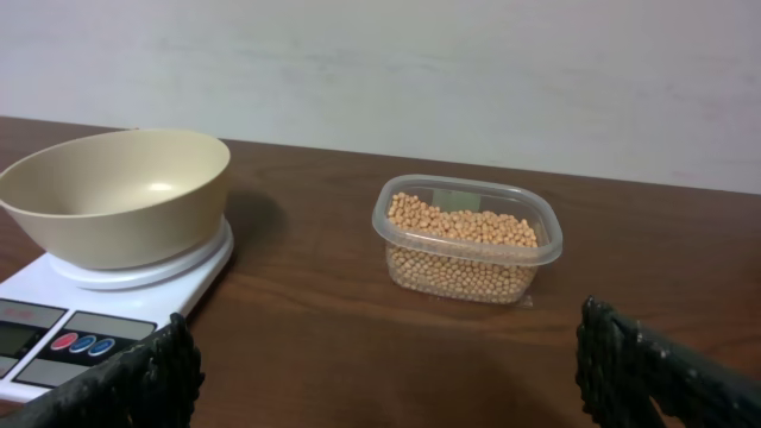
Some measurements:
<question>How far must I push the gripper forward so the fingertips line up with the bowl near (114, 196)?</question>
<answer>The bowl near (114, 196): 275 mm.</answer>
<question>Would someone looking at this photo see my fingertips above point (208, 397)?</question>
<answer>Yes.</answer>
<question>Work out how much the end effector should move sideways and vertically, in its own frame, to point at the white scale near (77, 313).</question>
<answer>Move the gripper 223 mm to the left and 115 mm down.</answer>
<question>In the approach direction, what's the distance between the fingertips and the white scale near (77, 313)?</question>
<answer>About 153 mm.</answer>
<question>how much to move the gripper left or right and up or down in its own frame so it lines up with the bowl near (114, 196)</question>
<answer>In the end effector's frame, pointing the fingers straight at the bowl near (114, 196) calls for a shift of 260 mm to the left and 72 mm down.</answer>
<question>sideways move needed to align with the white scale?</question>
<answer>Roughly 223 mm to the left.</answer>
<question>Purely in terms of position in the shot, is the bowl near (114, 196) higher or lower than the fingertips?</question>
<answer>The bowl near (114, 196) is higher in the shot.</answer>
